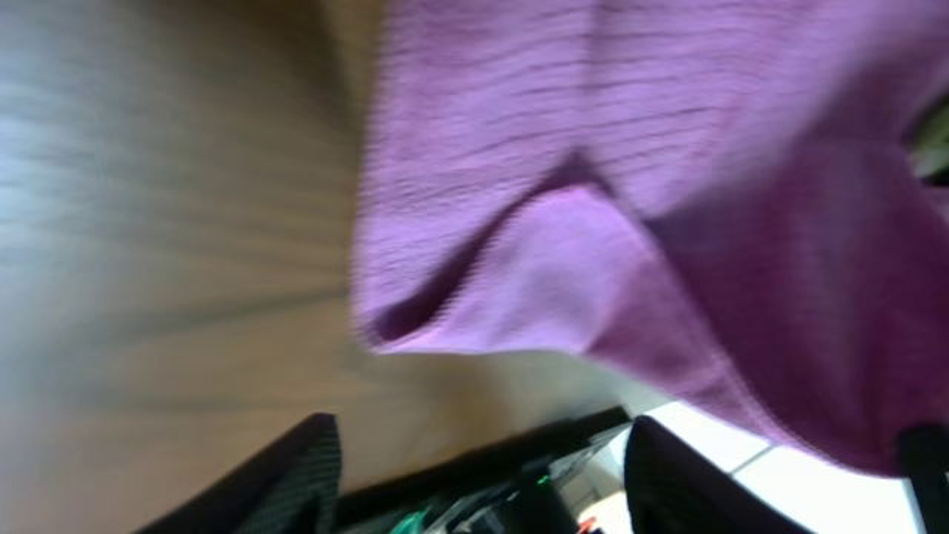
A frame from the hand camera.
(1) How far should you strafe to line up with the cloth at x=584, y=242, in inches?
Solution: 1.7 right
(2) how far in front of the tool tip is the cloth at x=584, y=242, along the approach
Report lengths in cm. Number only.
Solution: 10.3
